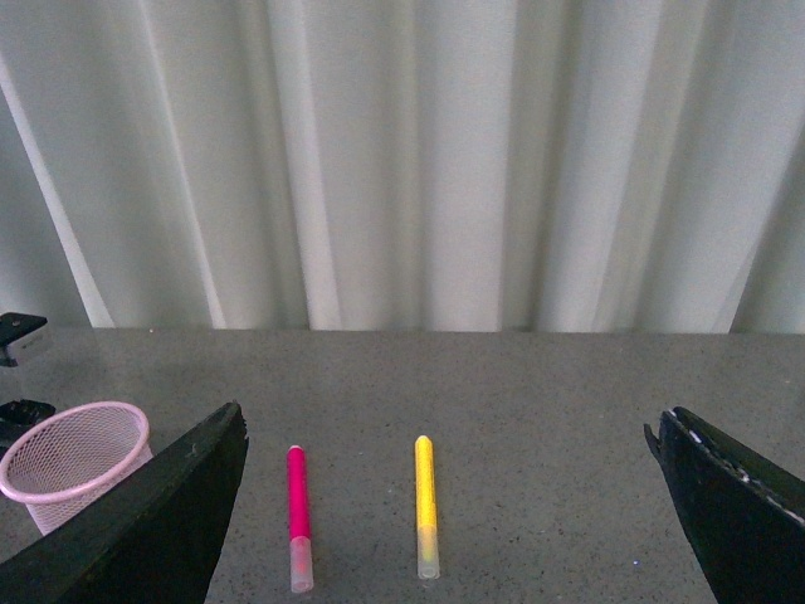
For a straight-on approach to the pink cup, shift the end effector 258 mm left and 211 mm down.
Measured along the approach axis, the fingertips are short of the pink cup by 184 mm.
